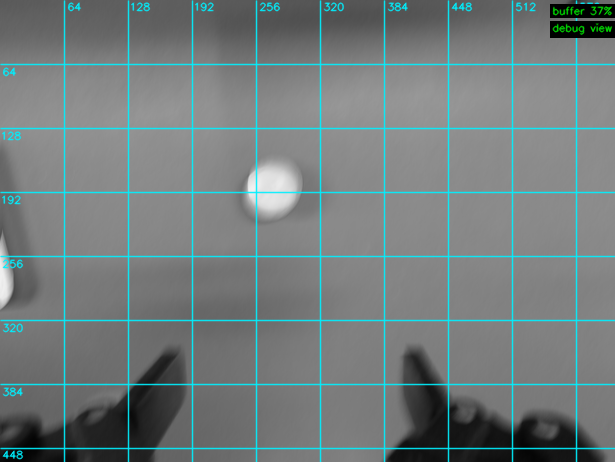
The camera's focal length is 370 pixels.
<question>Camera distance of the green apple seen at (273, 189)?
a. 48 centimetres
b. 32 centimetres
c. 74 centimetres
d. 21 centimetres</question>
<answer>a. 48 centimetres</answer>
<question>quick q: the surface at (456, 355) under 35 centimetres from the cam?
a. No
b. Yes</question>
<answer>a. No</answer>
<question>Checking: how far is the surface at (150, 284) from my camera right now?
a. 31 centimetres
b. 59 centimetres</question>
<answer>b. 59 centimetres</answer>
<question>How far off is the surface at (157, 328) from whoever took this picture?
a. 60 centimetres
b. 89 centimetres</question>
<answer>a. 60 centimetres</answer>
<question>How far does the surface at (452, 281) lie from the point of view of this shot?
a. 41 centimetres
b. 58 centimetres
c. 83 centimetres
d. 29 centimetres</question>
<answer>b. 58 centimetres</answer>
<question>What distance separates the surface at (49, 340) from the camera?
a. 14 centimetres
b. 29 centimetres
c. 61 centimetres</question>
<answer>c. 61 centimetres</answer>
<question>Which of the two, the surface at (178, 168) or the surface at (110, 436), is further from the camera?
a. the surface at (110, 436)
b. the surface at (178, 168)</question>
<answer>b. the surface at (178, 168)</answer>
